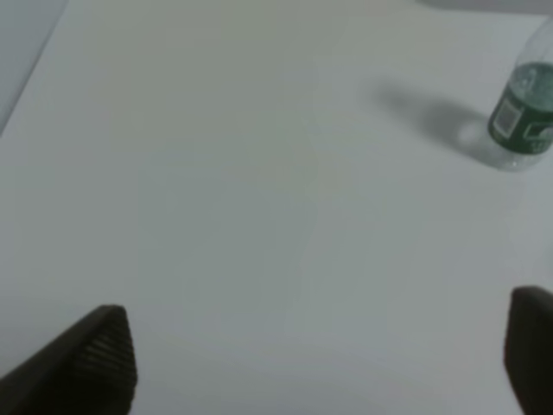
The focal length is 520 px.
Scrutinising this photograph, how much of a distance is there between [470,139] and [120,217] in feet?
1.039

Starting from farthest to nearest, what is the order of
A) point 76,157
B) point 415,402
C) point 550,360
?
point 76,157 > point 415,402 > point 550,360

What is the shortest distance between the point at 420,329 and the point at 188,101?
0.304 m

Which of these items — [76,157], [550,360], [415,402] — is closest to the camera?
[550,360]

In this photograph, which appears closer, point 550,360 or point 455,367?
point 550,360

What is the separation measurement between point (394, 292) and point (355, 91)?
0.780ft

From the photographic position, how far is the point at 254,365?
0.336 metres

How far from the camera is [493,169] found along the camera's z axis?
1.511ft

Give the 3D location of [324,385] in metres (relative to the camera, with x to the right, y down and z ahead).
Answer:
(0.030, 0.112, 0.328)

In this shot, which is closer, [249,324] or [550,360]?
[550,360]

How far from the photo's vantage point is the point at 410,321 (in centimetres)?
36.0

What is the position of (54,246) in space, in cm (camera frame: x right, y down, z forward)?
(-16.5, 3.1, 39.5)

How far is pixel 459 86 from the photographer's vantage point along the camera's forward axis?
0.541 metres

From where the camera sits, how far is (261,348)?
34.3 cm

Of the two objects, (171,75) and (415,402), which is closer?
(415,402)

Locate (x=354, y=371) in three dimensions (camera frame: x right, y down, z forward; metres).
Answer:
(0.050, 0.105, 0.334)

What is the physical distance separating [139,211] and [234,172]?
3.39 inches

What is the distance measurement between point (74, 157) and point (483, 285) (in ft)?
1.138

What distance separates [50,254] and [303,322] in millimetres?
192

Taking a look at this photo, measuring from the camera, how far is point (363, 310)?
364 millimetres

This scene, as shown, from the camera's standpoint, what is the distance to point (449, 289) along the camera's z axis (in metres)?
0.378

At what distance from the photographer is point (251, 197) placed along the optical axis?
0.433 metres

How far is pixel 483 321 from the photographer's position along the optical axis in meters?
0.361
